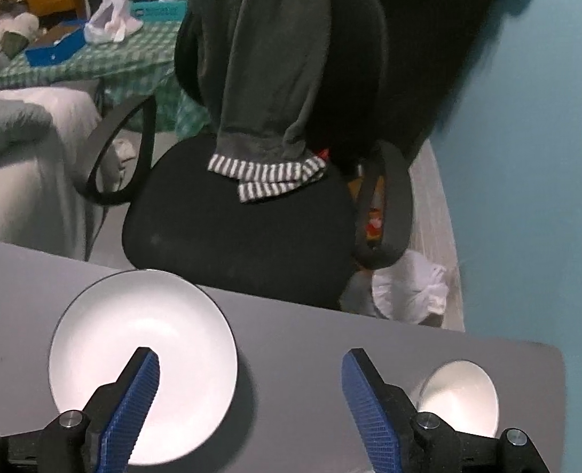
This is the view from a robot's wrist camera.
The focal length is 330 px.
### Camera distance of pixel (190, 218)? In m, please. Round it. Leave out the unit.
0.63

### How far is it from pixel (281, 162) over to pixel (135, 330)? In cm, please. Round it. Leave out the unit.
51

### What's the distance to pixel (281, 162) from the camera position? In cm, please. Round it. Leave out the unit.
71

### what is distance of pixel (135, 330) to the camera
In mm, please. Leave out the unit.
286

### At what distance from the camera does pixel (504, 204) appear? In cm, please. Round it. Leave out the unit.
61

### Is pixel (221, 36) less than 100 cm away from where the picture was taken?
yes

